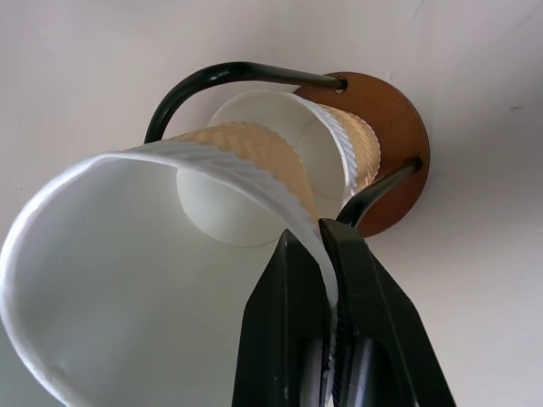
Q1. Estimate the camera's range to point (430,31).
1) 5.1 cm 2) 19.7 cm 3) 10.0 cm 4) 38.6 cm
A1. 2) 19.7 cm

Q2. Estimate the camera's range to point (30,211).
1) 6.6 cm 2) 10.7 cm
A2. 1) 6.6 cm

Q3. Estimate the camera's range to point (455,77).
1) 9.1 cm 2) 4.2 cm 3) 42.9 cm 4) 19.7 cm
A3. 4) 19.7 cm

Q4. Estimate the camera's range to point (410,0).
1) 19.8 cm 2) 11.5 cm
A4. 1) 19.8 cm

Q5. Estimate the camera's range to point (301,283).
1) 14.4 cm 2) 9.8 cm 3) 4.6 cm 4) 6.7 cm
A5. 4) 6.7 cm

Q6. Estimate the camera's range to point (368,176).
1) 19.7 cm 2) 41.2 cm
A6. 1) 19.7 cm

